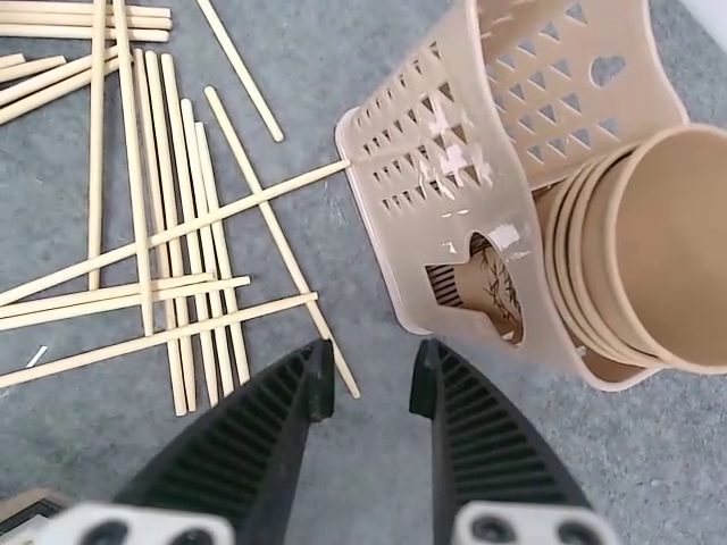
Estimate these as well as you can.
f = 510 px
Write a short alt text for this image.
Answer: Pale wooden sticks lie scattered beside a beige basket of cups, seen from above a robotic gripper.
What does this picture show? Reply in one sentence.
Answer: A gripper's two black ribbed fingers reach over a grey speckled surface with scattered thin wooden sticks and a beige perforated basket holding a stack of cups.
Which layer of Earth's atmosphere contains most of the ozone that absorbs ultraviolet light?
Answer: Most of that ozone is in the stratosphere.
In this picture, how far from the camera is the surface at (460, 229)? Roughly is fine. Use a full sentence.
Answer: Looking through the camera, the surface at (460, 229) is about 21 cm away.
For this image, determine the depth of the surface at (387, 67). Roughly is fine. Use a full sentence.
Answer: From where the picture was taken, the surface at (387, 67) is about 32 cm away.
Measure how much further back the chopsticks seen at (159, 228) is relative to the basket seen at (420, 172). Roughly is fine. Use a full sentence.
Answer: Along the optical axis, the chopsticks seen at (159, 228) are offset behind the basket seen at (420, 172) by 4 cm.
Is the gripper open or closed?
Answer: The gripper is open, with a gap between its two fingers.
